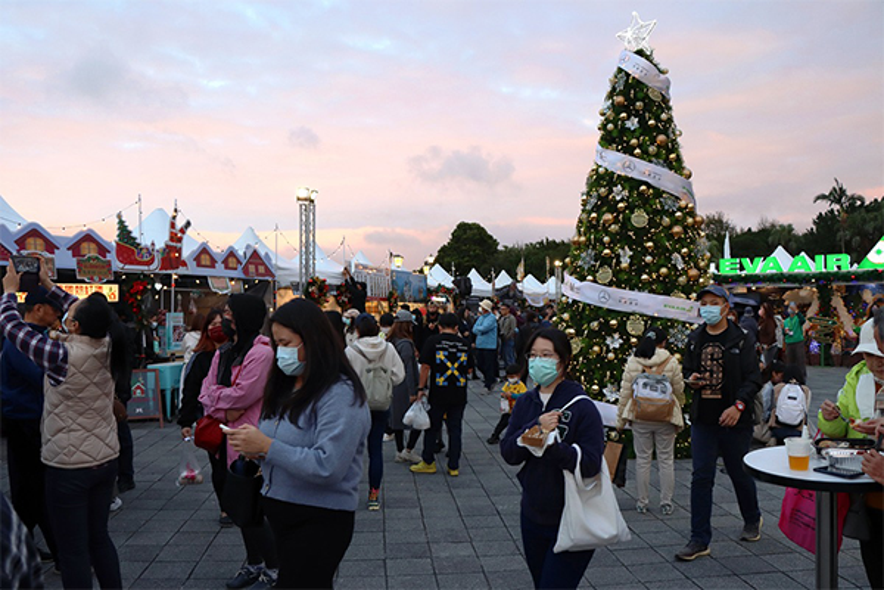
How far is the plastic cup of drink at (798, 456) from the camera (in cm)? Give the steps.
Edge pixels: (798, 437), (798, 471)
Real size: about 15.9 cm
Size in pixels = 471 - 437 = 34 px
Focal length: about 640 px
Distance = focal length * real size / size in pixels = 640 * 15.9 / 34 = 299.3 cm
